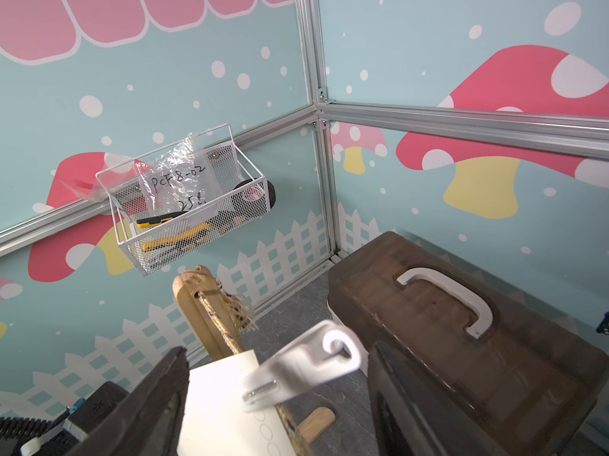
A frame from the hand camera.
* **distant one of the spot at pixel <430, 206>, the spot at pixel <213, 26>:** spot at pixel <430, 206>
* **depth to the spot at pixel <262, 180> (centimetres):** 44.2
* **depth at the spot at pixel <232, 87> (centimetres):** 50.2
